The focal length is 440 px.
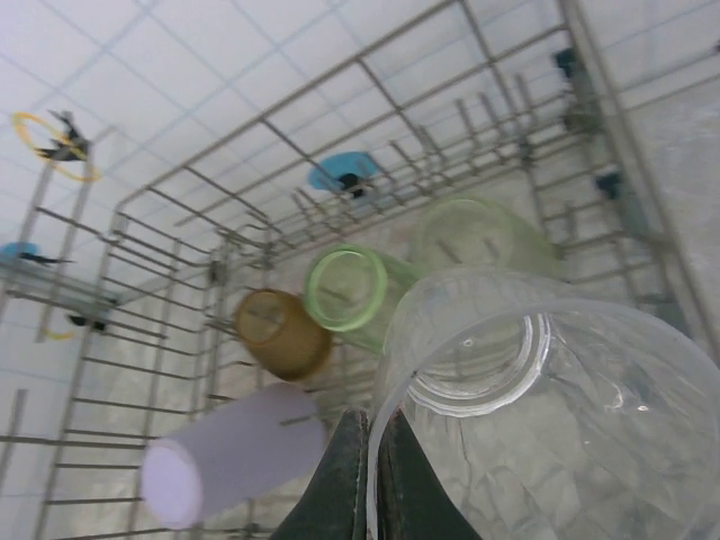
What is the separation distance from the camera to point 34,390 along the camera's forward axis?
702mm

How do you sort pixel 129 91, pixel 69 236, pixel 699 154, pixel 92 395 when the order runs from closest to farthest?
1. pixel 699 154
2. pixel 129 91
3. pixel 69 236
4. pixel 92 395

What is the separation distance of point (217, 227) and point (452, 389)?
53.7 cm

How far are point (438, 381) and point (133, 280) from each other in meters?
0.754

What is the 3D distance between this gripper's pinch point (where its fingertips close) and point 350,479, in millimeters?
30

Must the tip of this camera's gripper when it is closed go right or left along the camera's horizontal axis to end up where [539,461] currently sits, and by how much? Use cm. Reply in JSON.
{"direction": "right", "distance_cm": 5.6}

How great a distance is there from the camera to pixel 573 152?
38.4cm

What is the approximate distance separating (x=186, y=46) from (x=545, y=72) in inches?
12.46

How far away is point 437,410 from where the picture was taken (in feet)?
0.519

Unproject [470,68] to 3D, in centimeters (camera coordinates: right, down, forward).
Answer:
(9.6, -18.2, 39.4)

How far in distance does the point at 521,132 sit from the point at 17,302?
79.8 centimetres

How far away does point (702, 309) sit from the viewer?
29.3cm

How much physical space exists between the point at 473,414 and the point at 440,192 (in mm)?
332

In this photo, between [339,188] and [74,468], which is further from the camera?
[74,468]

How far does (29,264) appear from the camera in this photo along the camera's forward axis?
28.03 inches

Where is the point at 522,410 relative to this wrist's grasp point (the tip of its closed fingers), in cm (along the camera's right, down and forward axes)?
(5.4, 1.5, 6.1)

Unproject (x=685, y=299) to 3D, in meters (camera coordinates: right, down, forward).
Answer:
(0.225, 0.020, 0.305)

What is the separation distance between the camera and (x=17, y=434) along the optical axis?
672 millimetres

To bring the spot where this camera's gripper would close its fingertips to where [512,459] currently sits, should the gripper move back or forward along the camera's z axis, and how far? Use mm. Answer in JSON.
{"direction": "forward", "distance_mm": 55}

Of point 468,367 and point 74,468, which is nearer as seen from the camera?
point 468,367

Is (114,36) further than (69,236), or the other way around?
(69,236)

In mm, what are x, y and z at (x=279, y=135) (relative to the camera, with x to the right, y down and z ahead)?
(-89, -141, 461)

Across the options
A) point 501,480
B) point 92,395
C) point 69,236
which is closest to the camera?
point 501,480

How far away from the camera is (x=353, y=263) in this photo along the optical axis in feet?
1.028

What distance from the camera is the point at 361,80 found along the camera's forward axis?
15.99 inches

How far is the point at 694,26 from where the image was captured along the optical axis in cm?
35.7

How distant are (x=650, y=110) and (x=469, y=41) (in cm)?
16.4
